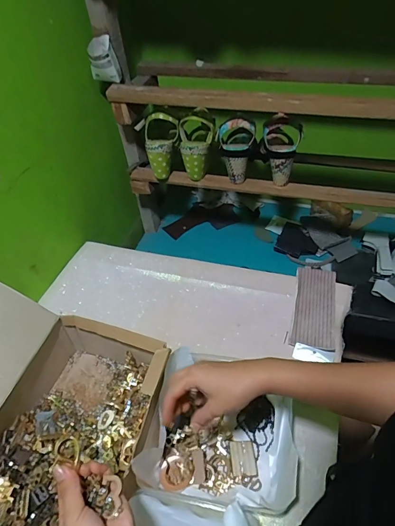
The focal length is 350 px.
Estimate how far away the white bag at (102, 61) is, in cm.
71.8
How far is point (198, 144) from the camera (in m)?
0.75
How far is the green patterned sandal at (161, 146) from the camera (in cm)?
79.9
